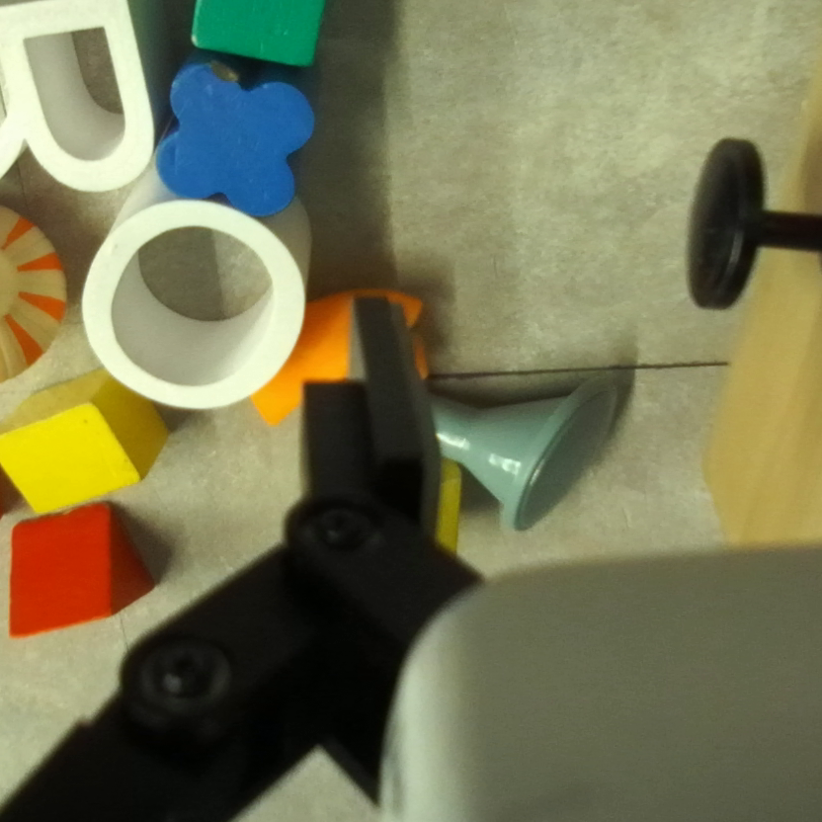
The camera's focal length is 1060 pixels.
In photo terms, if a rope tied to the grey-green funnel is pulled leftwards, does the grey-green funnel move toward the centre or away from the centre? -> Toward the centre.
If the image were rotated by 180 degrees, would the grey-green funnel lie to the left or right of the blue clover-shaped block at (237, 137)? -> Left.
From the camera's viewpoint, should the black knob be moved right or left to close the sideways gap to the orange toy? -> Left.
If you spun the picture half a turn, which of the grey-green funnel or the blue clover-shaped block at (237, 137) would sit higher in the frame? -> The grey-green funnel.
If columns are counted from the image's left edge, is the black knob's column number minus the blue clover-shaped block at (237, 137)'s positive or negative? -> Positive.
